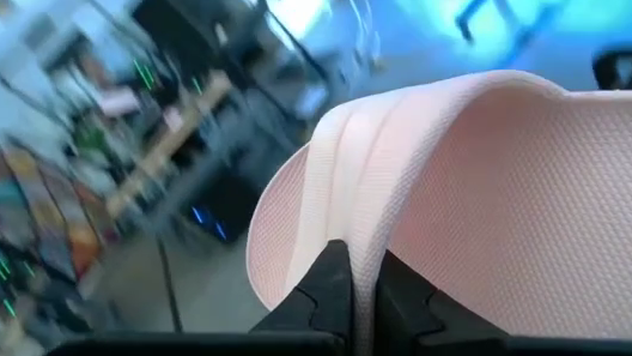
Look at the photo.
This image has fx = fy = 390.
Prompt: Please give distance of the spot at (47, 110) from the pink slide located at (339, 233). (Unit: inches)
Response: It comes to 160.4 in.

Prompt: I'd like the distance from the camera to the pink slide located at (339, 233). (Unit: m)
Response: I'd say 0.108 m.

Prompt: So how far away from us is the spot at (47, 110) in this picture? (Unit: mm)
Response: Close to 3385 mm.

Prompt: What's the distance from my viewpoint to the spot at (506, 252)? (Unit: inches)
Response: That's 5.2 in.

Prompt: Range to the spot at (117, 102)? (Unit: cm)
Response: I'd estimate 342.5 cm.

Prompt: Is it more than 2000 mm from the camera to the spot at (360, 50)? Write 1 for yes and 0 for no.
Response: 1

